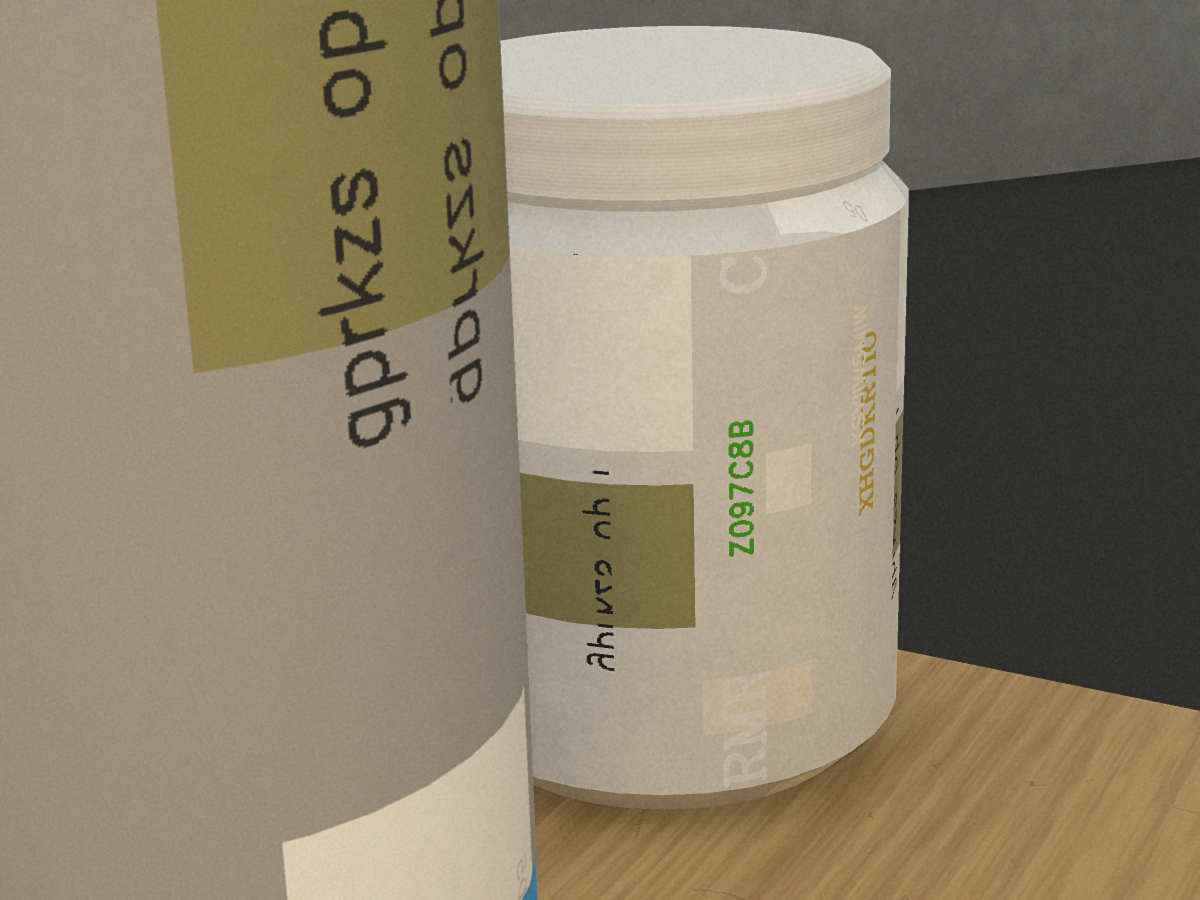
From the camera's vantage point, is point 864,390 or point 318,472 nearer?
point 318,472

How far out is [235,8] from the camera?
0.525 ft

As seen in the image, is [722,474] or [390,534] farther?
[722,474]

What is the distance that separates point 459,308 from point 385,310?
0.035 ft

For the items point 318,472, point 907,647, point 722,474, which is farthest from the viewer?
point 907,647

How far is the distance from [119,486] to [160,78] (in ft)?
0.111

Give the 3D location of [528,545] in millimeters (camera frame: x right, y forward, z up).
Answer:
(-10, 295, -14)

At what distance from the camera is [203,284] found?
166 millimetres

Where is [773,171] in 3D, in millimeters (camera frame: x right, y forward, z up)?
(24, 277, 38)

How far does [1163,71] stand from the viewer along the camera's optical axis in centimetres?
414.0

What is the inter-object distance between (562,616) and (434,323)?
0.120m

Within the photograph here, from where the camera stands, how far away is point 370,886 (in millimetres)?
192

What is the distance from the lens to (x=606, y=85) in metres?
0.284

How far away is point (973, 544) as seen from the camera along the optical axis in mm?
2363

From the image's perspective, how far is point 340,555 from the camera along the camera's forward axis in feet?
0.590

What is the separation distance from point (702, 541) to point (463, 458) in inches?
4.06

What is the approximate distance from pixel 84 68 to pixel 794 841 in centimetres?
18.1

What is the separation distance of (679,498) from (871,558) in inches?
1.46

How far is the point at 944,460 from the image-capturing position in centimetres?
262.1

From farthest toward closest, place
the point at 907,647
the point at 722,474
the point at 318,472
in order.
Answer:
the point at 907,647, the point at 722,474, the point at 318,472

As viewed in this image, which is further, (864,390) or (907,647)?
(907,647)

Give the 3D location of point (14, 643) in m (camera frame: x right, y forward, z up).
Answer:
(-0.050, 0.174, -0.016)

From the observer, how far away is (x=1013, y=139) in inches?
160.34
